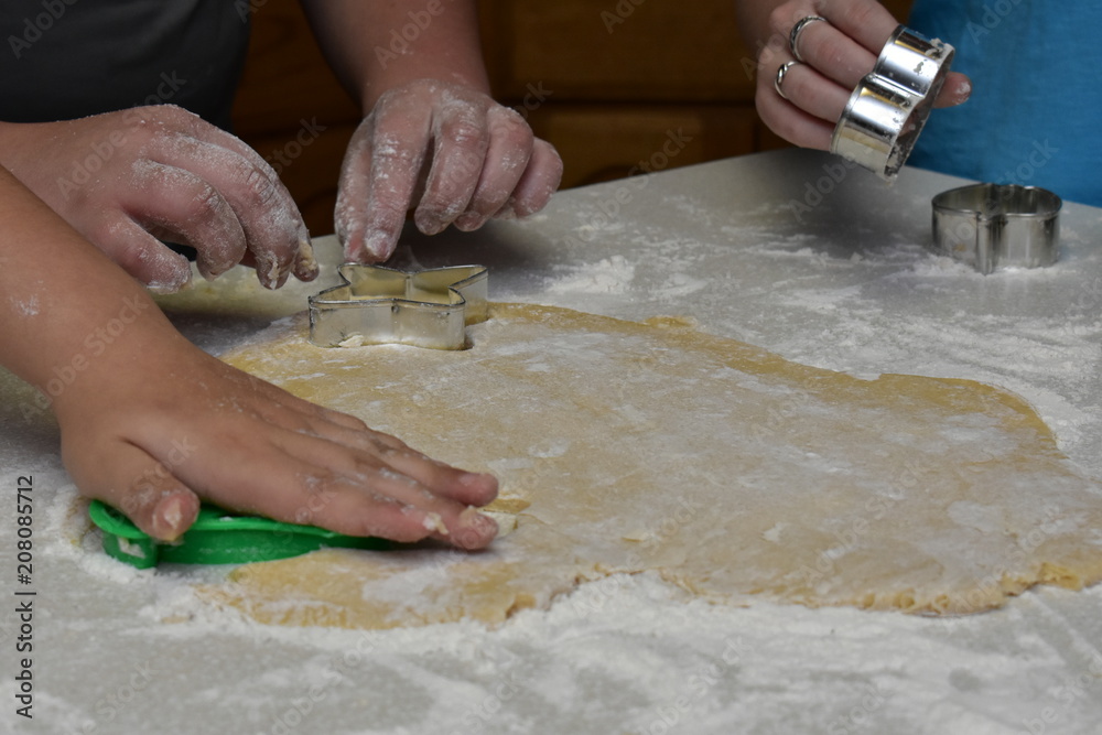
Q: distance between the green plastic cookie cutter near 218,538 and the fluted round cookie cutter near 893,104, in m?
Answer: 0.362 m
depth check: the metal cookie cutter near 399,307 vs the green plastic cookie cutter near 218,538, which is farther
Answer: the metal cookie cutter
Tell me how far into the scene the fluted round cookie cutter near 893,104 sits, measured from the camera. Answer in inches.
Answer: 29.4 in
